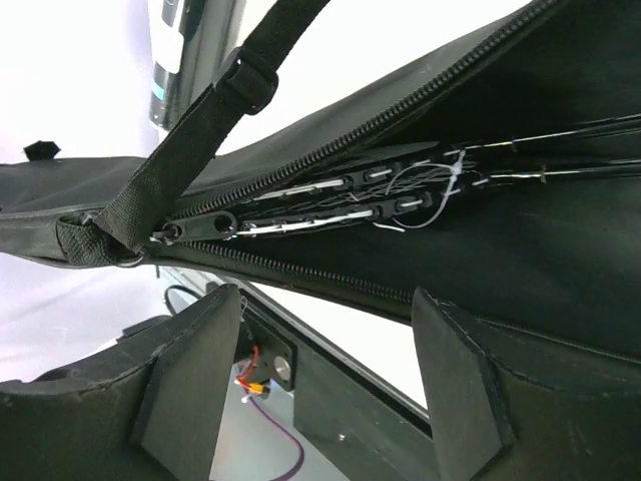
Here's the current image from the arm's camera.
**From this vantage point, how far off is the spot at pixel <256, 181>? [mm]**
The distance from the camera to the spot at pixel <256, 181> comes out to 148 mm.

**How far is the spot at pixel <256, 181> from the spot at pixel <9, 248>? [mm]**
The spot at pixel <256, 181> and the spot at pixel <9, 248> are 117 mm apart.

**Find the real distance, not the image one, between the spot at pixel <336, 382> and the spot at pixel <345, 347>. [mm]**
The distance from the spot at pixel <336, 382> to the spot at pixel <345, 347> is 52 mm.

